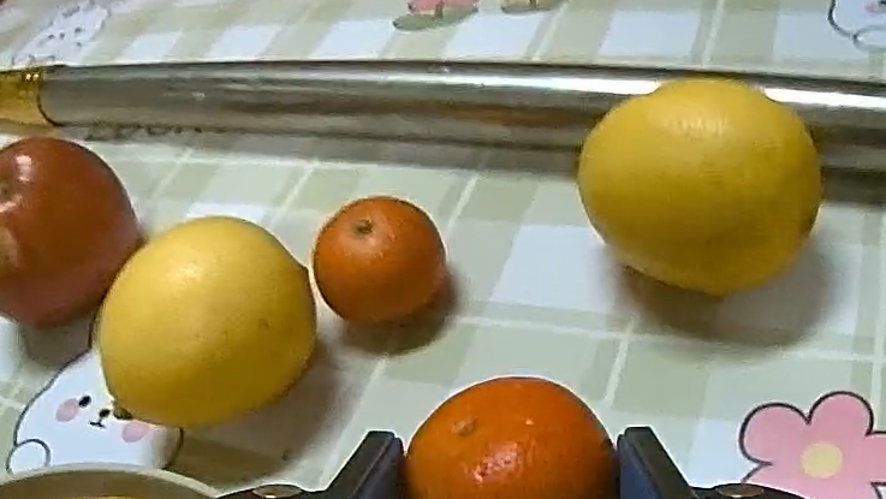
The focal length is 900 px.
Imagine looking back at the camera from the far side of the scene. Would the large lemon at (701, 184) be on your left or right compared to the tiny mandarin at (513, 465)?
left
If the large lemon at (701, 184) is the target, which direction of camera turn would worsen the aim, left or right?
left
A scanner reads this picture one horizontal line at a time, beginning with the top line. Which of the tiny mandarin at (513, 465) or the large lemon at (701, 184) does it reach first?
the large lemon
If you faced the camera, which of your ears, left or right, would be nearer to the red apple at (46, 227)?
right
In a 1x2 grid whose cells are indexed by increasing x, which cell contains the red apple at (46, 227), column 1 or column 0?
column 0
